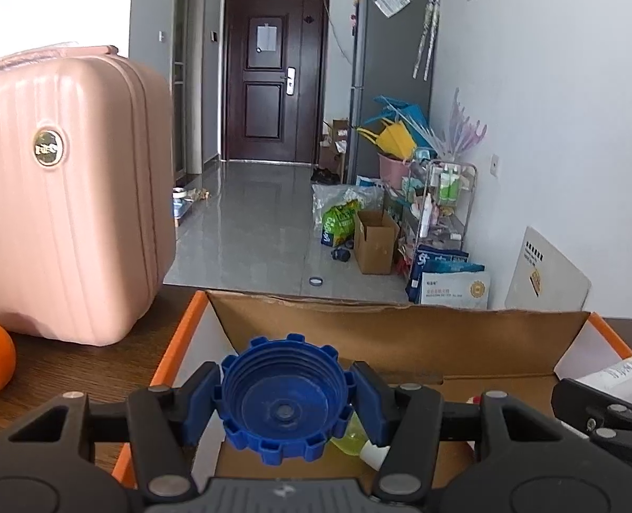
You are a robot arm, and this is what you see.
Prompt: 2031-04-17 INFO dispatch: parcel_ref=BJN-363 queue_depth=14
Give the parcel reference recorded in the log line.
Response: BJN-363

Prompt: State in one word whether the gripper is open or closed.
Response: Closed

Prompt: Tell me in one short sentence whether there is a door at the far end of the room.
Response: Yes, there is a dark brown door at the far end.

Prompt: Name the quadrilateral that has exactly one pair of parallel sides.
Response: A trapezoid (or trapezium)

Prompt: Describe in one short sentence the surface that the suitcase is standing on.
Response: It is standing on a dark brown wooden surface.

Prompt: What depth would a depth sensor at the camera report for the dark wood table located at 78,371, in meters? Reply in plain English.
Response: The dark wood table located at 78,371 appears at a camera distance of 0.26 m.

